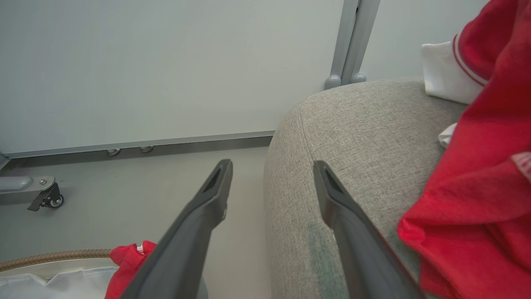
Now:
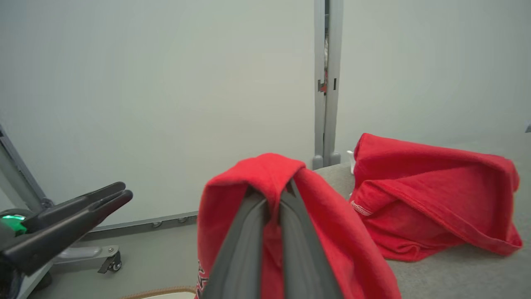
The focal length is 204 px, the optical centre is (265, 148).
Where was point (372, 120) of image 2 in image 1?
[427, 27]
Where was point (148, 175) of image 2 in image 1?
[79, 83]
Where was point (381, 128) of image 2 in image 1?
[434, 44]
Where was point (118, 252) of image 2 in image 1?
[54, 185]
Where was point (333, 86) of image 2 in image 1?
out of view
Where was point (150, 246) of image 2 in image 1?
[101, 179]
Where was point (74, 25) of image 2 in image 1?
out of view
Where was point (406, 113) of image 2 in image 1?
hidden
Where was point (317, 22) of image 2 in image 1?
out of view
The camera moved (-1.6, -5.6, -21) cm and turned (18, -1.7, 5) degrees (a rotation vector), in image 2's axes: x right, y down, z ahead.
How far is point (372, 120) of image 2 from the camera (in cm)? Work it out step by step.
Same point in image 1: (427, 27)
Lens distortion: too large to triangulate
Depth ≈ 70.7 cm
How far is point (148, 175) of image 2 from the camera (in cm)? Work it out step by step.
Same point in image 1: (79, 83)
Lens distortion: too large to triangulate
Depth ≈ 68.2 cm
